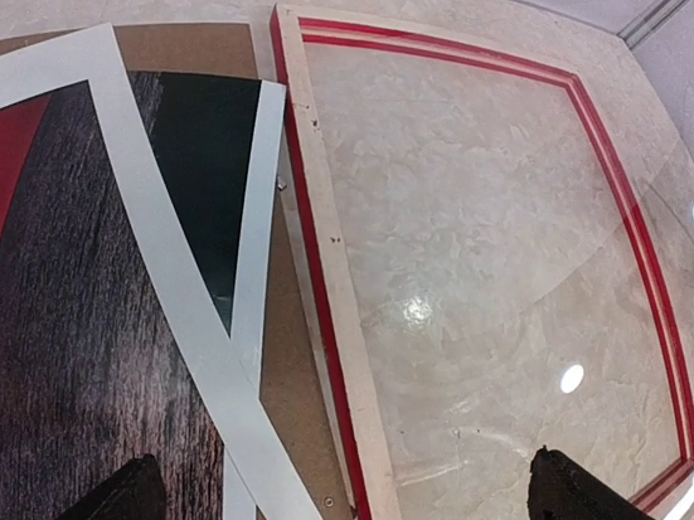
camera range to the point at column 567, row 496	7.4 centimeters
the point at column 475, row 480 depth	23.3 centimeters
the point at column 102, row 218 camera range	21.0 centimeters
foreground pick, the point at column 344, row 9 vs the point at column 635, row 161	the point at column 344, row 9
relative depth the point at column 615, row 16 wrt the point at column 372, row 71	23.2 centimeters
